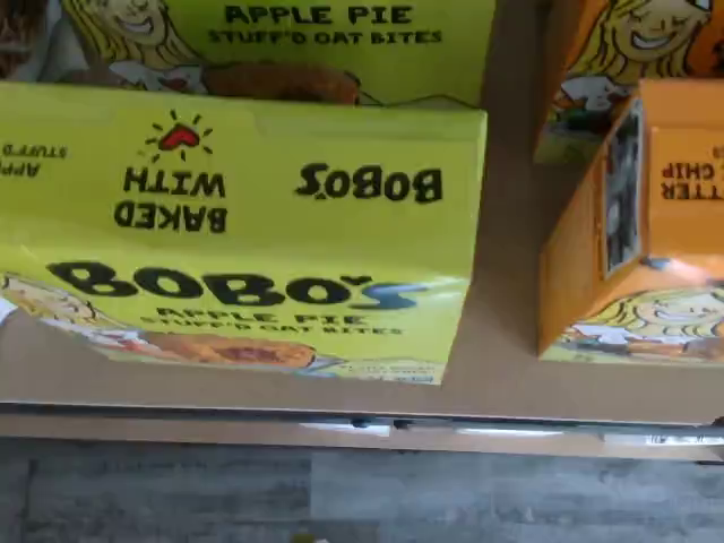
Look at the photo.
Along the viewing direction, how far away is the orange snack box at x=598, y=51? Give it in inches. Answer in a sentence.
Relative to the camera, the orange snack box at x=598, y=51 sits at a depth of 9.7in.
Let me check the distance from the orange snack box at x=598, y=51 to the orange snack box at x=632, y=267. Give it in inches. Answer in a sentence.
The orange snack box at x=598, y=51 and the orange snack box at x=632, y=267 are 4.2in apart.
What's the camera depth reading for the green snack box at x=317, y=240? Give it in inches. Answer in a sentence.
Measured from the camera, the green snack box at x=317, y=240 is 6.7in away.
